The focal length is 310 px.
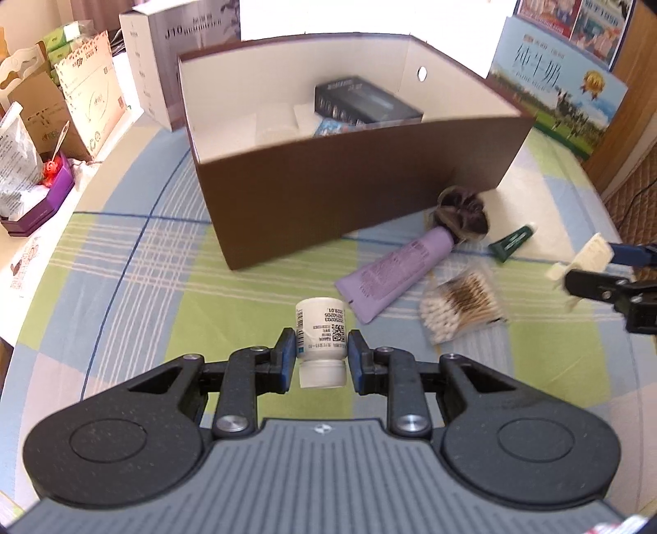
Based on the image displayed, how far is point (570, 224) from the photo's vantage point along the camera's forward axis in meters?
0.326

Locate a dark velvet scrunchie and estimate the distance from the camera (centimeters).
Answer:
(462,211), 26.4 centimeters

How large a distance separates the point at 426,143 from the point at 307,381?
192 millimetres

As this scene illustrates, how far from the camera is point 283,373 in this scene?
3.89 inches

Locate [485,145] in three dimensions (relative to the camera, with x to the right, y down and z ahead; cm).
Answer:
(15.9, -11.3, 25.4)

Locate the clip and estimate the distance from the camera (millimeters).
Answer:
[583,256], 156 millimeters

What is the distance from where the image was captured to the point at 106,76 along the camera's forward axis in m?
0.800

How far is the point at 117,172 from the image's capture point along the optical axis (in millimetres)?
320

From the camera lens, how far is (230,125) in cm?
36.7

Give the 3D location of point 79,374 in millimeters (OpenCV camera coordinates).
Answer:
(-210, 97, 187)

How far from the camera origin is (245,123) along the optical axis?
1.217 ft

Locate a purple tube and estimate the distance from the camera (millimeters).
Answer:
(394, 271), 252 millimeters

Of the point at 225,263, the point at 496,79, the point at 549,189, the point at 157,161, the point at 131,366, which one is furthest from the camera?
the point at 496,79

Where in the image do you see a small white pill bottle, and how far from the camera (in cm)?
(321, 328), 14.6 cm

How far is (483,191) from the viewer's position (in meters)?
0.334

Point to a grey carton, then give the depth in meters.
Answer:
[184,49], 0.285 meters

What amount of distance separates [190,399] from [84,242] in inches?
11.77

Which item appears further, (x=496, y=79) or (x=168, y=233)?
(x=496, y=79)

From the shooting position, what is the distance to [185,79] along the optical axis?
0.297 metres

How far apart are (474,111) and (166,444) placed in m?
0.430

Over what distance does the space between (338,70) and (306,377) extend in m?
0.405

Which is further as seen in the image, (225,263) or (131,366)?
(225,263)

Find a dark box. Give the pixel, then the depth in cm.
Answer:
[365,102], 34.2 cm
